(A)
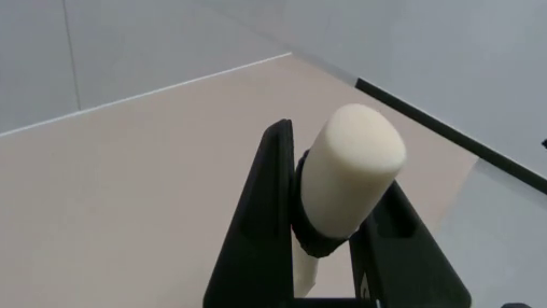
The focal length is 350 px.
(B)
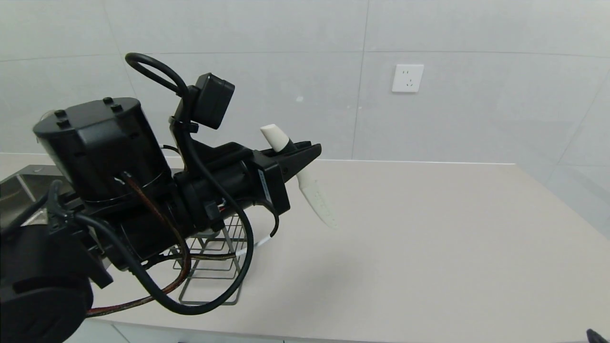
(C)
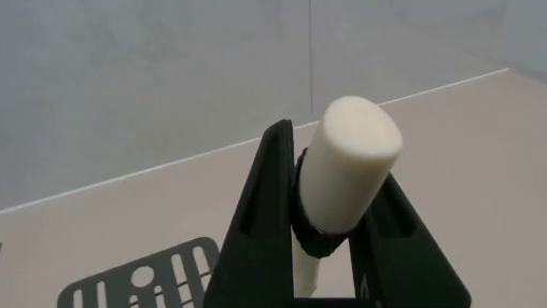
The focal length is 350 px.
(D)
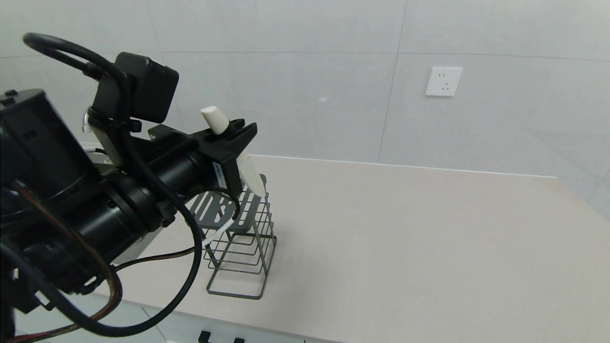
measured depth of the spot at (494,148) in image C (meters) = 0.582
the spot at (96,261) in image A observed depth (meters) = 0.395
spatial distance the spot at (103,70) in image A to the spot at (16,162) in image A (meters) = 0.174
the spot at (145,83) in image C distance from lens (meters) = 0.544
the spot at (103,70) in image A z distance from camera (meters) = 0.539
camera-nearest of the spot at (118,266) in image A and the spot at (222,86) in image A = spot at (118,266) in image A
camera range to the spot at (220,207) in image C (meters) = 0.550
